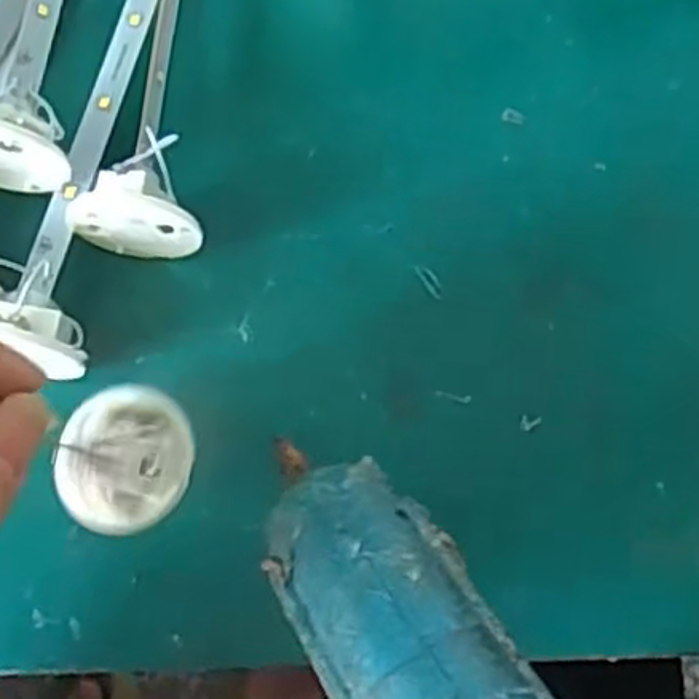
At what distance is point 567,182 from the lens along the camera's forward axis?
1.072 ft

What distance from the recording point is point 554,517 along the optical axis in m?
0.30

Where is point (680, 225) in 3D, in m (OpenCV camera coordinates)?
(0.108, -0.040, 0.322)

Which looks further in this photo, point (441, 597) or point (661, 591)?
point (661, 591)

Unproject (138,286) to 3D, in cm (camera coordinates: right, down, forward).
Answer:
(-6.6, -2.0, 32.0)

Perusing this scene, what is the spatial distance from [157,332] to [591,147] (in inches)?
6.06

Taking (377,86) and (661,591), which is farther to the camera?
(377,86)

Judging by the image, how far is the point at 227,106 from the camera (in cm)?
33.8

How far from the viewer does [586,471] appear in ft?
1.00

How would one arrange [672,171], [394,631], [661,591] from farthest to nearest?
[672,171] > [661,591] > [394,631]

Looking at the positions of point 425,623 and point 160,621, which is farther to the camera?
point 160,621

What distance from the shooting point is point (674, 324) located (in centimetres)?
31.2

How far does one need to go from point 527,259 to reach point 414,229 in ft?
0.12

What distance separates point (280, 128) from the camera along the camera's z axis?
0.34 metres

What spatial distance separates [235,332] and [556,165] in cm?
11.9

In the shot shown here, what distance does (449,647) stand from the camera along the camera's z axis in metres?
0.21

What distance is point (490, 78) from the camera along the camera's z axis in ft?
1.12

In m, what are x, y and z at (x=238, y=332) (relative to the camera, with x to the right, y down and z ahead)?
(-0.034, -0.005, 0.316)

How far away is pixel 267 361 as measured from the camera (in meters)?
0.31

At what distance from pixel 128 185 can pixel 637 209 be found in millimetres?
161

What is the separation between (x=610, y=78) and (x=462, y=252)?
84 millimetres

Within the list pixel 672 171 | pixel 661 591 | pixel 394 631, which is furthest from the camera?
pixel 672 171

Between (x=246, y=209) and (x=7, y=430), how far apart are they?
13.3 centimetres
